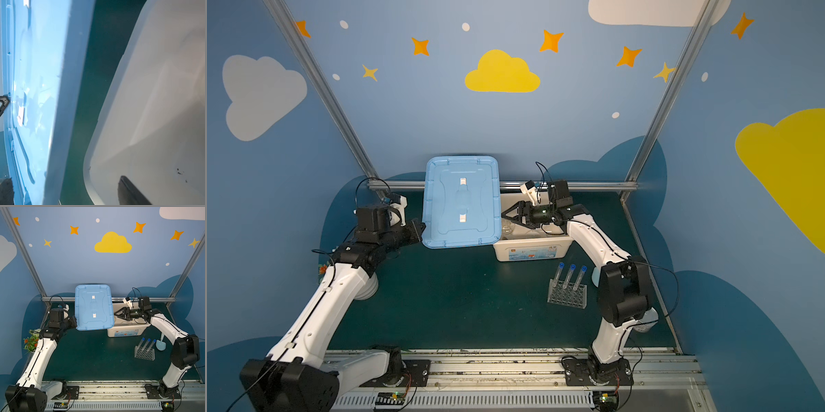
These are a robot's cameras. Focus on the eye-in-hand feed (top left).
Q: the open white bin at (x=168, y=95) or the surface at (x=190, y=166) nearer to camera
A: The open white bin at (x=168, y=95)
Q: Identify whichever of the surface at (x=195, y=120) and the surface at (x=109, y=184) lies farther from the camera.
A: The surface at (x=195, y=120)
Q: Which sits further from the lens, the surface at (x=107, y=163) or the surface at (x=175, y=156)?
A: The surface at (x=175, y=156)
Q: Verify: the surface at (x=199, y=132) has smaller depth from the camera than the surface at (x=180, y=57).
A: No
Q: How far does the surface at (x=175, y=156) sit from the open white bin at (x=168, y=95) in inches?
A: 4.6 inches
